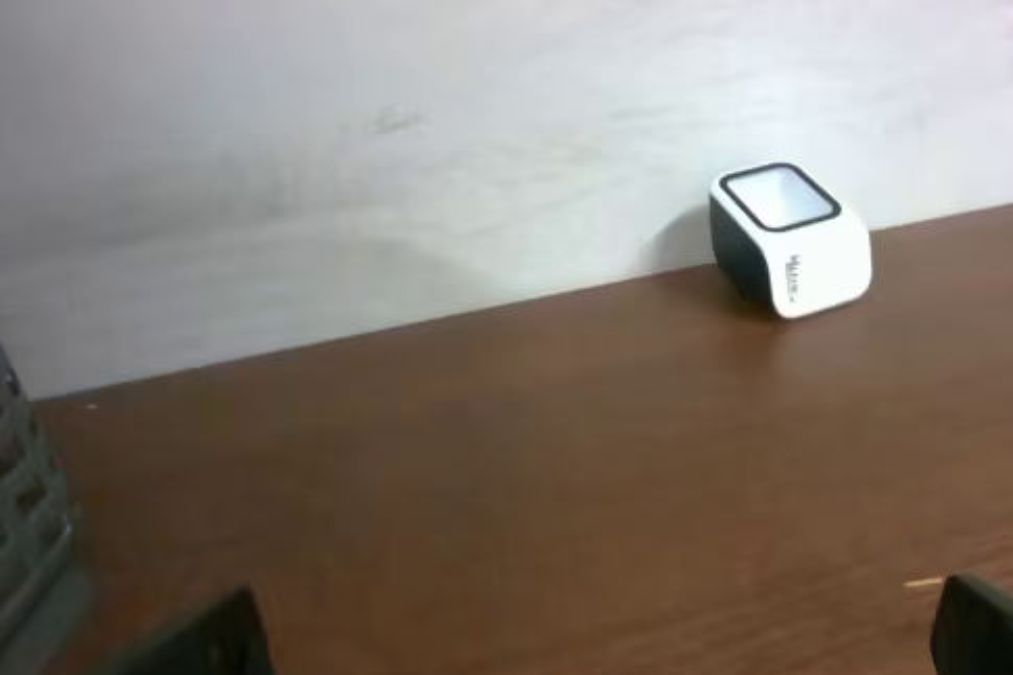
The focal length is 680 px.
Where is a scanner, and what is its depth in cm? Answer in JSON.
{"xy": [790, 237], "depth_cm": 50.4}
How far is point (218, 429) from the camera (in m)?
0.51
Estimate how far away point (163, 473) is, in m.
0.47
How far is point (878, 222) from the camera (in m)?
0.66
